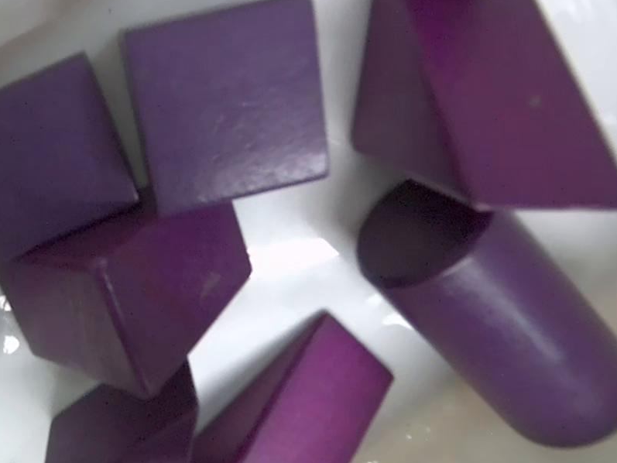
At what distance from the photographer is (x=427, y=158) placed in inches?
3.98

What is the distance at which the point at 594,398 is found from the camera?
13.2 cm

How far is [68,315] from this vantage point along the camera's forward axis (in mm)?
96

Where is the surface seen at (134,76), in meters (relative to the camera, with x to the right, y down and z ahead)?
(-0.027, -0.023, 0.076)

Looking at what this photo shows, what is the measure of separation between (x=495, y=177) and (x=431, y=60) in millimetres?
22

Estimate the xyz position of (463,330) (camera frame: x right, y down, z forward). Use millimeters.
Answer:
(28, 18, 120)

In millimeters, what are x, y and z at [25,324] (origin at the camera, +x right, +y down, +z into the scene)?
(-64, 21, 108)

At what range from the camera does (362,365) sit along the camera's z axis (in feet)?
0.473

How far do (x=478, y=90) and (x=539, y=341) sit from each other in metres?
0.051

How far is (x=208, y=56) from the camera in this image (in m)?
0.079

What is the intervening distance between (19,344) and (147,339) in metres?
0.044

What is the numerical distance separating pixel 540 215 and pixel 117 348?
0.359ft

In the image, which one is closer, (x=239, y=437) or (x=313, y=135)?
(x=313, y=135)

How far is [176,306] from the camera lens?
3.96 inches

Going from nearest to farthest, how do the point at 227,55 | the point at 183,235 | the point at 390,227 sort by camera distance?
the point at 227,55 → the point at 183,235 → the point at 390,227

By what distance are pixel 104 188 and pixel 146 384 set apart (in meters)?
0.036

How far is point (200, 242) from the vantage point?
0.346 ft

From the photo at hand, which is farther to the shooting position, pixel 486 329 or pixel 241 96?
pixel 486 329

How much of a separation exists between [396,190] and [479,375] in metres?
0.041

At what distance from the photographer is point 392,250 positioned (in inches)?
4.73

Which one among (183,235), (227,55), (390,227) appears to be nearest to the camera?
(227,55)

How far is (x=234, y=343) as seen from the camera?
0.134 metres

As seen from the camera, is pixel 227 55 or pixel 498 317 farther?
pixel 498 317
